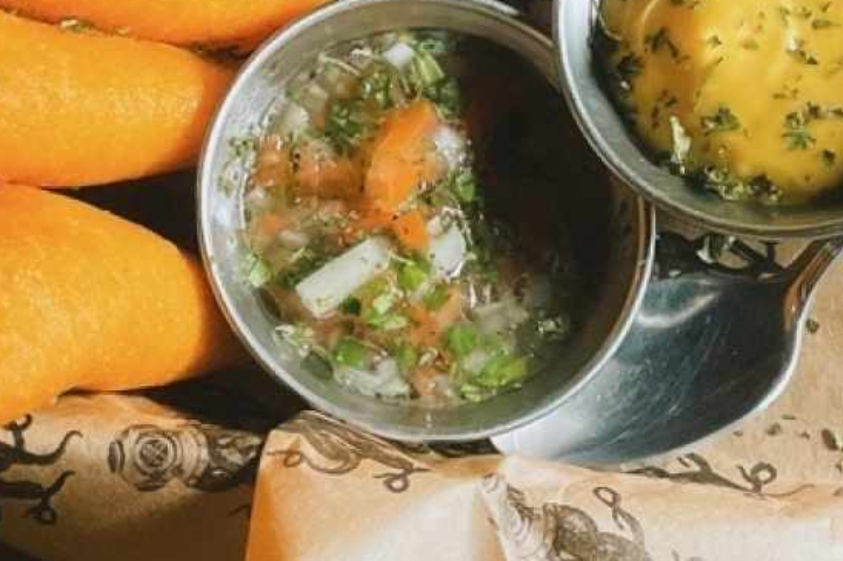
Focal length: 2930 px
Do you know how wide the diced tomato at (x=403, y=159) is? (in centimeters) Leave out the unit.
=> 1.0
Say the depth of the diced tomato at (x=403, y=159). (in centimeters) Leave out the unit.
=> 41.4
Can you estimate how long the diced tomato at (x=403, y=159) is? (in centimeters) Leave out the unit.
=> 1.8
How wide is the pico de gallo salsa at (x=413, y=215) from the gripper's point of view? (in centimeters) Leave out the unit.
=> 5.3
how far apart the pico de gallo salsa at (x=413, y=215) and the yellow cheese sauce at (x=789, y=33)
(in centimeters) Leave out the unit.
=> 5.9
